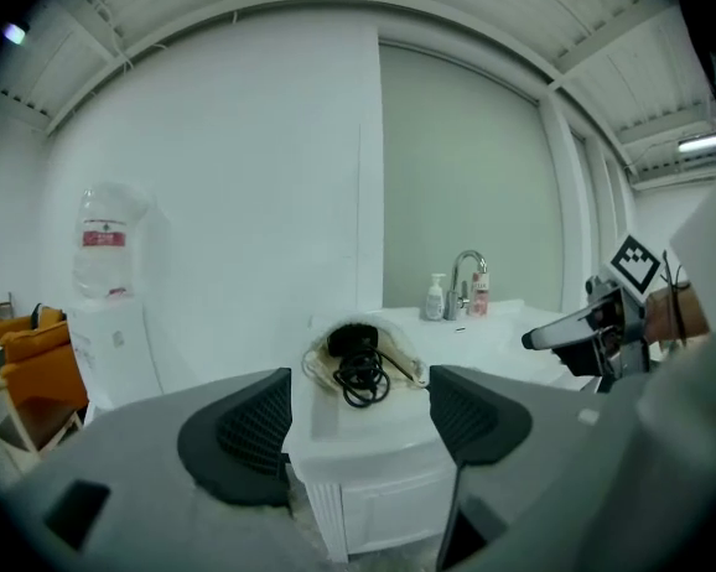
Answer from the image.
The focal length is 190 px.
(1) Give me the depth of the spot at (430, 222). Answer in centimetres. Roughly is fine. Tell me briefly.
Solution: Along the camera's viewing axis, the spot at (430, 222) is 84 centimetres out.
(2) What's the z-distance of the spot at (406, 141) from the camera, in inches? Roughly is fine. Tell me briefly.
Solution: From where the picture was taken, the spot at (406, 141) is about 31 inches away.
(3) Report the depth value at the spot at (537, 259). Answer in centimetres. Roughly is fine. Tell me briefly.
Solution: The spot at (537, 259) appears at a camera distance of 95 centimetres.
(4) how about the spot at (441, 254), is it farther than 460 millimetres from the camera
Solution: yes
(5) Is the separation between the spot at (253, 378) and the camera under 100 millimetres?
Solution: yes
